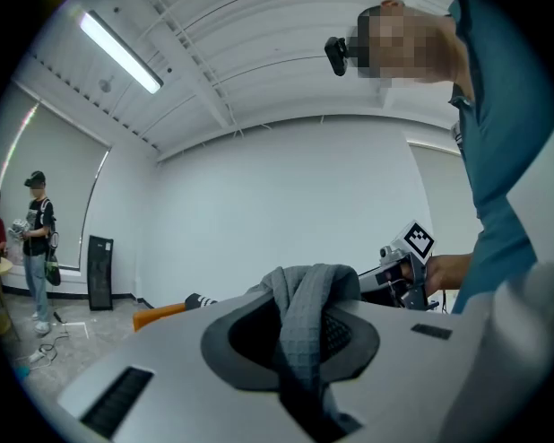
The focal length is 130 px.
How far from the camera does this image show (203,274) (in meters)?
1.322

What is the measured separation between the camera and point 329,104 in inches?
44.84

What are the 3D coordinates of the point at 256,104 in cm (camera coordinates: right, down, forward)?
(-25.7, -141.8, 133.2)

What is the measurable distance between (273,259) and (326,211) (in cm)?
61.6

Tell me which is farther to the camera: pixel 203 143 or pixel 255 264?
pixel 203 143

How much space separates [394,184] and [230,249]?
167.0 centimetres

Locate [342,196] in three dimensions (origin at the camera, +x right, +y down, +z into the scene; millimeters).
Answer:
(568, -214, 1085)

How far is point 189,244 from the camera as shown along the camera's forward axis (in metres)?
1.478

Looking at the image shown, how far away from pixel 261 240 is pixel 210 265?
64.4cm

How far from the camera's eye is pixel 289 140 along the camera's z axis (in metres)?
1.393

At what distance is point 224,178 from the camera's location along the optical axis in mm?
1542

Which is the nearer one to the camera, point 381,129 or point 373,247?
point 373,247

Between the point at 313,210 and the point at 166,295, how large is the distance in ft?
7.100

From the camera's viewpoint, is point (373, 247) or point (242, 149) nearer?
point (373, 247)

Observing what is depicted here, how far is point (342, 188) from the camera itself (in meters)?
1.100

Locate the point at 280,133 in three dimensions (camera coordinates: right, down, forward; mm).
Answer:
(31, -1069, 1463)

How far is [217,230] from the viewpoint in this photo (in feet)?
4.577

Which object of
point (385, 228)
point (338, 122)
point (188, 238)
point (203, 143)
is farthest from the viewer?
point (203, 143)

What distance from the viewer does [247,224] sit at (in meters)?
1.300

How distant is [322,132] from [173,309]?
7.856 ft

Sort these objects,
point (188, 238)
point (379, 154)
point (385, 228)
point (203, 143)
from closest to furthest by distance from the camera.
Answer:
1. point (385, 228)
2. point (379, 154)
3. point (188, 238)
4. point (203, 143)

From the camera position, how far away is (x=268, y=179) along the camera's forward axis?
4.429ft

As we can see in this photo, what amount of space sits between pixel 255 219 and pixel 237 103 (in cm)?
145.7
